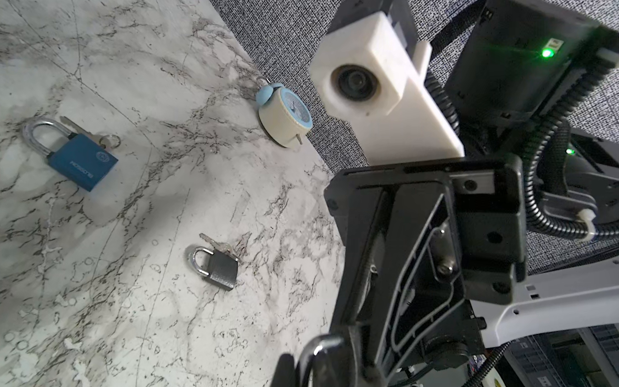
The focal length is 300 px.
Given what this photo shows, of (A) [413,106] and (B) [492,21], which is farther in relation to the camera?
(B) [492,21]

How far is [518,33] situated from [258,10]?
0.56 m

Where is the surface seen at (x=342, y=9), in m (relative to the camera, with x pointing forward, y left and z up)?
(0.137, -0.015, 0.077)

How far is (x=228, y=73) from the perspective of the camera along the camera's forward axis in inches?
19.56

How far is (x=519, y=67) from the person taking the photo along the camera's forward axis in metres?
0.17

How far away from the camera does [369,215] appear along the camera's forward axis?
15.1 cm

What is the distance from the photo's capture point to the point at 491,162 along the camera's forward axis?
0.15 meters

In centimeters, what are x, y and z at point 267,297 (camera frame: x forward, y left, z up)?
(33.8, 4.7, -11.0)

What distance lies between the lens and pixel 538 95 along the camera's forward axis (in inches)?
6.97

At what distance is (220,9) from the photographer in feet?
2.06

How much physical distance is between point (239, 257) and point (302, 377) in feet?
0.84

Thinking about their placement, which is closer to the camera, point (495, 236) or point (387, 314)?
point (387, 314)

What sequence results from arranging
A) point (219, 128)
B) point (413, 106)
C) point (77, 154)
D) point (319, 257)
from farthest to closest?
point (319, 257), point (219, 128), point (77, 154), point (413, 106)

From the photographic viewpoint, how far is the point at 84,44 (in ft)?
1.01

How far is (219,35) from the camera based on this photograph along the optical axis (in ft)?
1.74

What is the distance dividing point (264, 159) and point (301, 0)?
0.32 metres

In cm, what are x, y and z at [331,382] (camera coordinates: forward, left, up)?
(7.7, -0.6, -4.5)

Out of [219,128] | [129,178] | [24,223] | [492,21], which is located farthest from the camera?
[219,128]

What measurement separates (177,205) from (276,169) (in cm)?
19.7

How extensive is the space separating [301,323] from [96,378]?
0.707ft

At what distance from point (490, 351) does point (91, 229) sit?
0.48 m

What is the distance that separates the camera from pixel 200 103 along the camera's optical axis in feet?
1.33

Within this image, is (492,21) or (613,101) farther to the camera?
(613,101)
